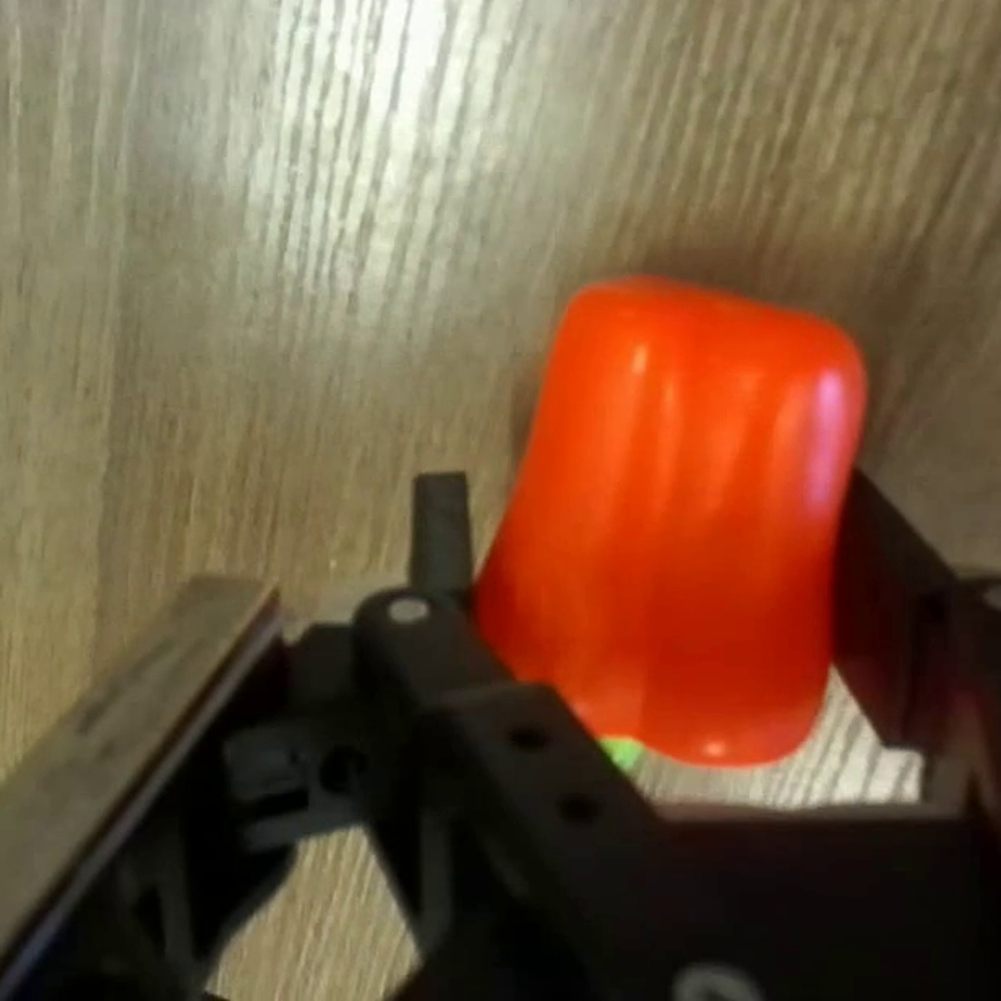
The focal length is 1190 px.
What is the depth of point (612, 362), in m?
0.150
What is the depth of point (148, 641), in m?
0.118
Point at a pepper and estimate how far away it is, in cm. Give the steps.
Pixel: (674, 516)
Opposite edges: (517, 478), (832, 561)
Size in pixels = √((832 − 517)² + (561 − 478)²) = 326 px
Actual size ≈ 4.1 cm
Distance from the camera = focal length × actual size ÷ size in pixels = 1190 × 4.1 ÷ 326 = 15.0 cm
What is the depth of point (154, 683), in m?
0.111
